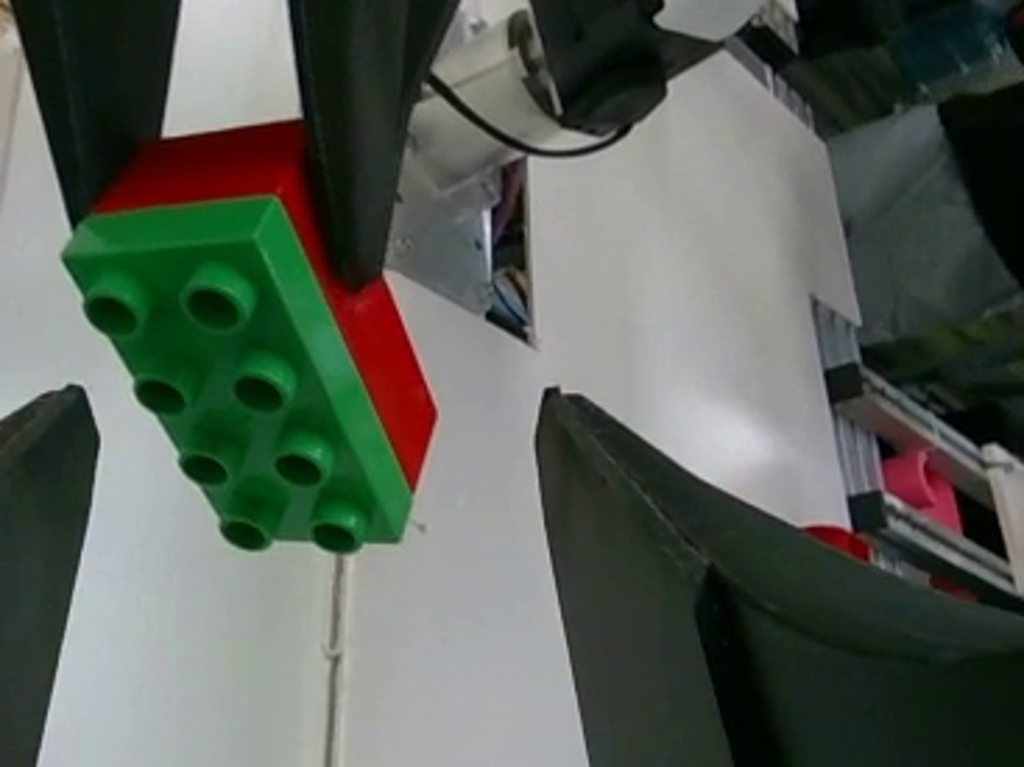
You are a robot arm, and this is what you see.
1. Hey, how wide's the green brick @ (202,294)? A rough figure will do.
0.03m
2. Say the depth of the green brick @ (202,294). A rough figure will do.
0.14m
